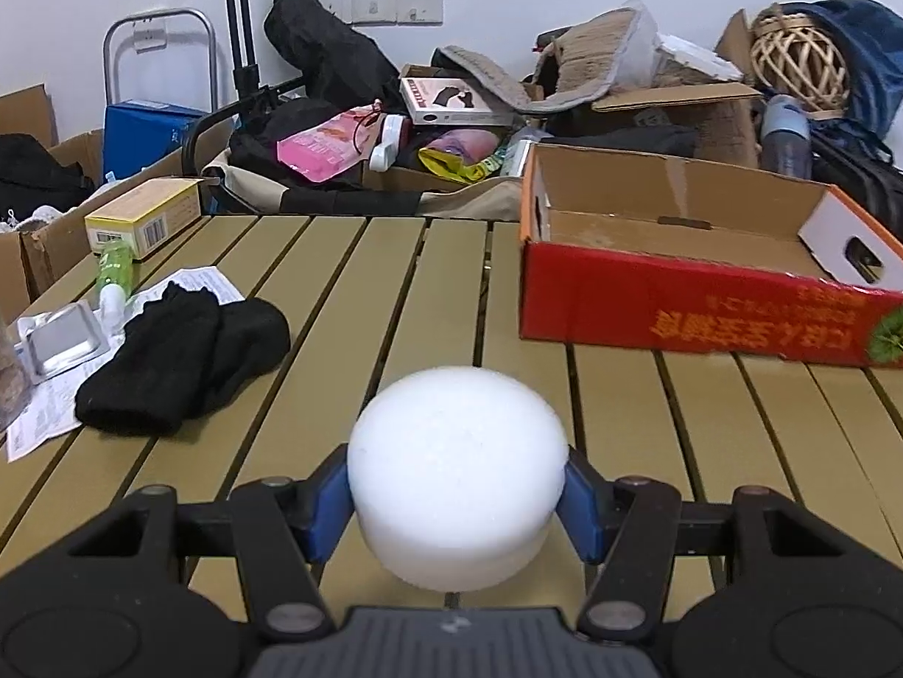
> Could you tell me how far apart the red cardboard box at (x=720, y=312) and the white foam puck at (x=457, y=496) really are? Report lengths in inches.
Straight line: 10.7 inches.
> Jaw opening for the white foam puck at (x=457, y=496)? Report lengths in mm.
Just about 52 millimetres.
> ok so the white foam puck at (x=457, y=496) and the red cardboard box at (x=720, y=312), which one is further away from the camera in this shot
It's the red cardboard box.
